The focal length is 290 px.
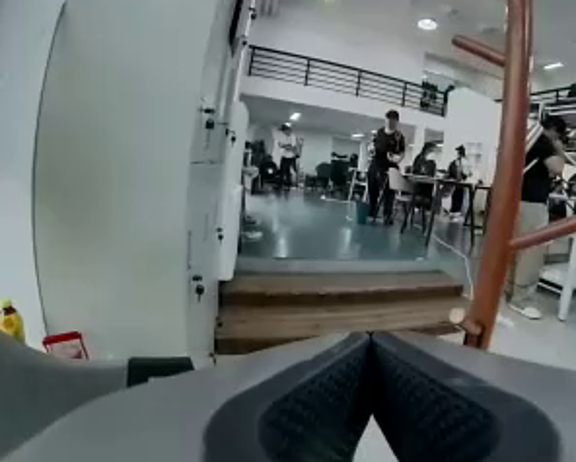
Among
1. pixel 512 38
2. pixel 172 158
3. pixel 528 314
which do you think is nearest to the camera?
pixel 512 38

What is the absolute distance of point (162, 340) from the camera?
79.2 centimetres

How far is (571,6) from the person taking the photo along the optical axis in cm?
139.4

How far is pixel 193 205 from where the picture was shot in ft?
2.688

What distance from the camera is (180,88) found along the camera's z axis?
657 mm

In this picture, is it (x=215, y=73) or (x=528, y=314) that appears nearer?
(x=215, y=73)

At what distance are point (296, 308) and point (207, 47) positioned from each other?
148.4 centimetres

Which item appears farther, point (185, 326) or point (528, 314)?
point (528, 314)

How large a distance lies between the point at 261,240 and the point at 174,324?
5.622 ft

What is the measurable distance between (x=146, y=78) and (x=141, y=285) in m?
0.496

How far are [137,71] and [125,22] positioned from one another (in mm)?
131

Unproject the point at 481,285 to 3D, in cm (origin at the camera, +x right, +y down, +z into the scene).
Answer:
(21.2, 6.8, 28.4)

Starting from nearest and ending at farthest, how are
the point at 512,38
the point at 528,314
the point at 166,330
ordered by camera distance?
the point at 512,38 < the point at 166,330 < the point at 528,314

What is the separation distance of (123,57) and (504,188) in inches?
32.14

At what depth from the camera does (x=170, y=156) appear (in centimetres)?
69.2

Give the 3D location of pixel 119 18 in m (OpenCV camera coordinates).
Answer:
(-0.439, -0.487, 0.597)

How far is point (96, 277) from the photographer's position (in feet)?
2.410

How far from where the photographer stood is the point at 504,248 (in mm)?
261

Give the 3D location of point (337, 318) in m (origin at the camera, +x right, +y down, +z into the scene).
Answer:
(0.274, 0.516, 1.698)

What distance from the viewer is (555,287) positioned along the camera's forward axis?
2046 millimetres

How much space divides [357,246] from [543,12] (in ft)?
9.651

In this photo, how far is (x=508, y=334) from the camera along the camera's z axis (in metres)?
1.592

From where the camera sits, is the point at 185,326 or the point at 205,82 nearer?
the point at 205,82
